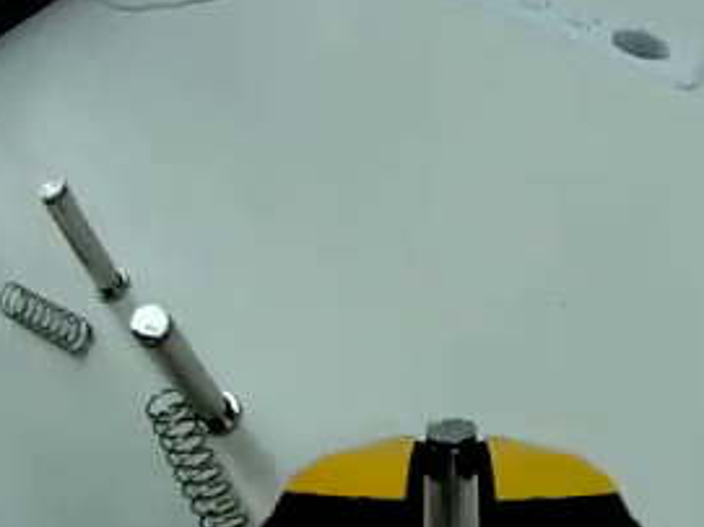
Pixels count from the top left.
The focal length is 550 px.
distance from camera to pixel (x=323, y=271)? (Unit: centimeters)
Approximately 21.6 centimeters.
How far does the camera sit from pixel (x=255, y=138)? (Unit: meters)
I'd say 0.273 meters.
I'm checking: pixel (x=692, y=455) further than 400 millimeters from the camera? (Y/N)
N
